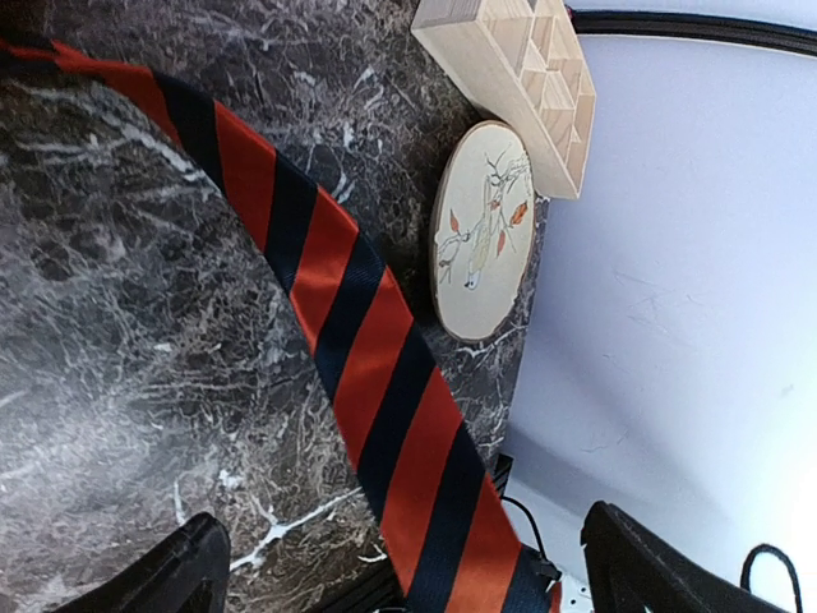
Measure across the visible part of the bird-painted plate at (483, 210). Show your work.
Physical span ≈ 19.1 cm
Edges: (476, 342), (489, 121)
Apparent span = √((489 − 476)² + (342 − 121)²) = 221 px
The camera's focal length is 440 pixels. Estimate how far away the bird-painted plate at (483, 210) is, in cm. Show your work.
Depth = focal length × physical span ÷ apparent span = 440 × 19.1 ÷ 221 = 38.0 cm
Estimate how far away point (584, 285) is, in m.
0.61
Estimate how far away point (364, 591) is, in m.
0.39
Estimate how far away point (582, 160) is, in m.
0.49
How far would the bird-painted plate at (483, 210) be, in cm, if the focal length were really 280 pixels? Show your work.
Depth = focal length × physical span ÷ apparent span = 280 × 19.1 ÷ 221 = 24.2 cm
